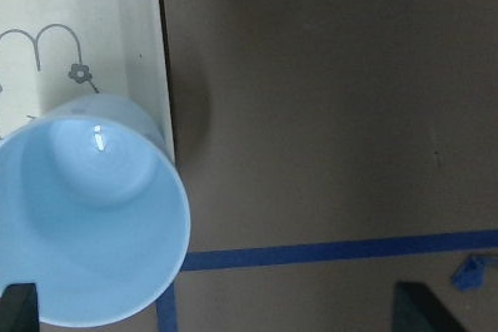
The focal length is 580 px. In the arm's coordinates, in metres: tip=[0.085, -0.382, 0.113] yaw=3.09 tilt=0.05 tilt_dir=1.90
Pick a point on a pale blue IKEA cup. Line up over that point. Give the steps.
Pale blue IKEA cup: pixel (79, 208)
Going straight down, the gripper lands at: (198, 163)
Gap right in the picture ≈ -0.056 m
Gap up in the picture ≈ -0.016 m
Picture right, in the arm's axes = (cos(yaw), sin(yaw)) = (cos(3.09), sin(3.09)) = (-0.999, 0.052)
Picture up, in the arm's axes = (-sin(yaw), cos(yaw)) = (-0.052, -0.999)
Move = gap right × picture right + gap up × picture up = -0.056 × (-0.999, 0.052) + (-0.016) × (-0.052, -0.999) = (0.057, 0.013) m
New position = tip + move = (0.085, -0.382) + (0.057, 0.013) = (0.142, -0.369) m
Distance to move = √(0.057² + 0.013²) = 0.058 m
Lined up to begin with (within 0.02 m)? 0.058 ≥ 0.02, so no
